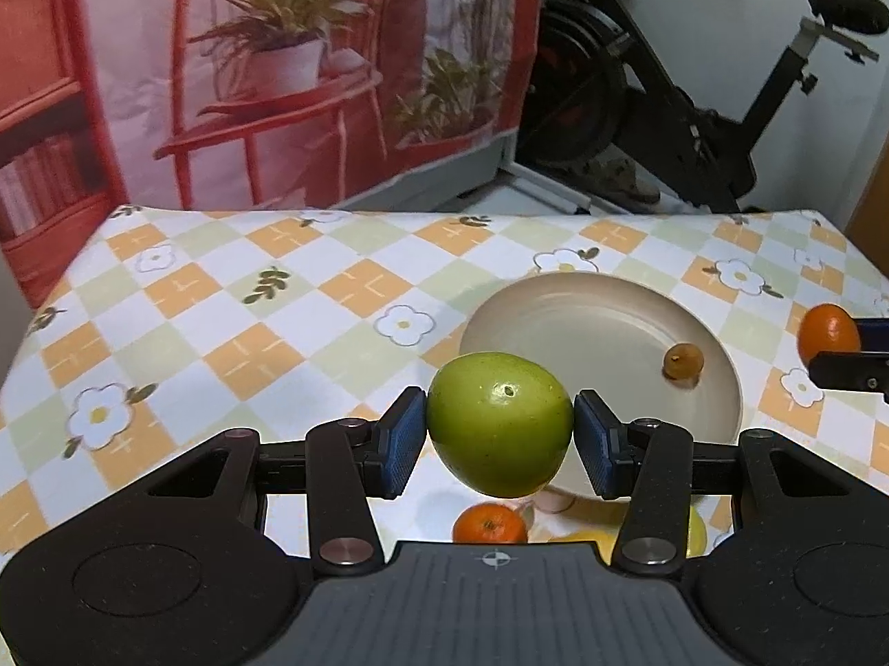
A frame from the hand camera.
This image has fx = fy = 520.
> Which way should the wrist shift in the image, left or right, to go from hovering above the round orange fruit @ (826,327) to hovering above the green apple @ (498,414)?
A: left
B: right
A
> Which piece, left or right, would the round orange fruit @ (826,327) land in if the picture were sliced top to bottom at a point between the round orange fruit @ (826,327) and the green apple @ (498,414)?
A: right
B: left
A
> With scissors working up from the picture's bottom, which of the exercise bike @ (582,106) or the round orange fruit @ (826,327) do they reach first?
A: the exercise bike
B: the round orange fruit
B
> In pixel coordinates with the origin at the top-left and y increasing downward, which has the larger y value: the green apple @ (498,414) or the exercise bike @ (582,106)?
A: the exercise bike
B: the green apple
B
